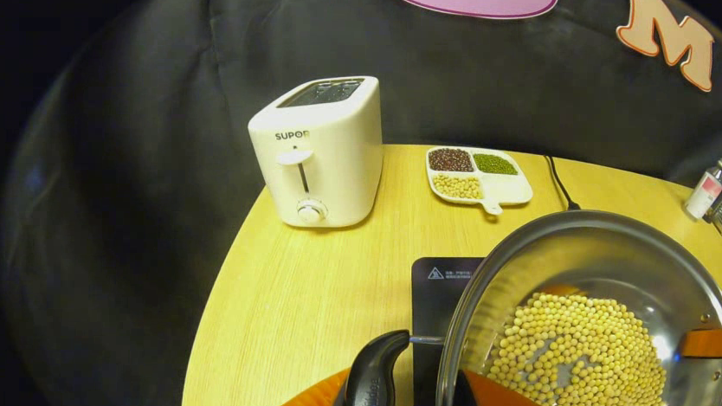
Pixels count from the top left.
Tell me how much more distant the divided snack dish @ (478, 177) is than the pot @ (589, 350).
=> 26.4cm
Find the depth of the toaster @ (318, 151).
=> 28.1cm
Is the cooktop @ (435, 280) more than 50cm from where the picture was taken? Reply YES or NO.
=> NO
Give me the depth of the black side handle @ (372, 397).
=> 9.2cm
Give me the range from the camera to the point at (387, 323).
=> 23.9cm
